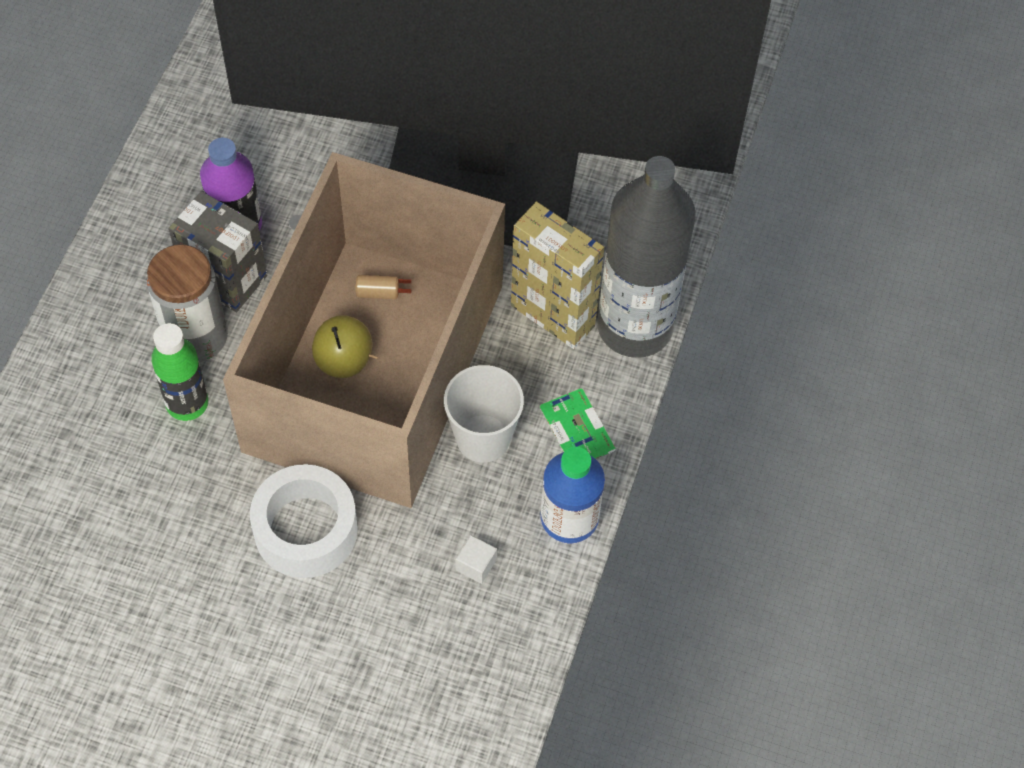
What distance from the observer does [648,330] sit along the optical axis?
2.05 meters

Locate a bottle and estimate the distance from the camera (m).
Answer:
(645,261), 1.921 m

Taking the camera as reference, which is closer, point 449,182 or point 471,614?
point 471,614

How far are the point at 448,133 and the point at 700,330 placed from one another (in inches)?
41.43

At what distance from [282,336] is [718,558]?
109.3 centimetres

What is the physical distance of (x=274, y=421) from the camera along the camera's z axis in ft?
6.34

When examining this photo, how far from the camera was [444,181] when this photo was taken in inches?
86.52

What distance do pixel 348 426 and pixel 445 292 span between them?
307 mm

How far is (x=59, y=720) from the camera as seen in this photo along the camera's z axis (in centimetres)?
188.7

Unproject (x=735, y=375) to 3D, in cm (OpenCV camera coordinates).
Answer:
(36.8, -1.4, 304.7)

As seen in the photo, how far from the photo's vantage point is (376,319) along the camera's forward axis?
2114mm

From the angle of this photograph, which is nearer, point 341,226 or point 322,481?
point 322,481

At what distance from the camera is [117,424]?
2.05 metres

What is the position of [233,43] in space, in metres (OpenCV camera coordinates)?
(-0.308, -0.376, 2.043)

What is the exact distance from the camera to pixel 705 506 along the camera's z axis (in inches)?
115.49

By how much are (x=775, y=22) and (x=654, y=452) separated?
0.86m

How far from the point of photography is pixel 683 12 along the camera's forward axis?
6.166 ft

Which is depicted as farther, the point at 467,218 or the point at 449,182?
the point at 449,182
